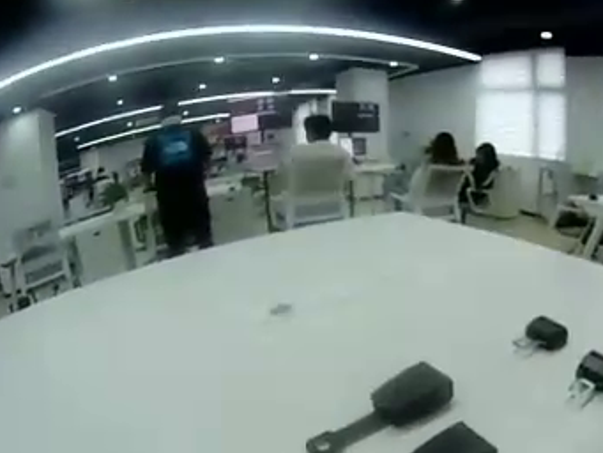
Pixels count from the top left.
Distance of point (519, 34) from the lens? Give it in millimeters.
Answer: 4376 mm.
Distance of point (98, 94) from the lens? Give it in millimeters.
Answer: 5263 mm.
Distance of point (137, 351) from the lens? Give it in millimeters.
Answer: 546 mm.
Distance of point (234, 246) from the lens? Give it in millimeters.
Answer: 1158 mm.
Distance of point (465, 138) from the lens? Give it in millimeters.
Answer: 5558 mm.
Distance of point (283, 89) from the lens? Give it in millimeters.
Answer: 6744 mm.
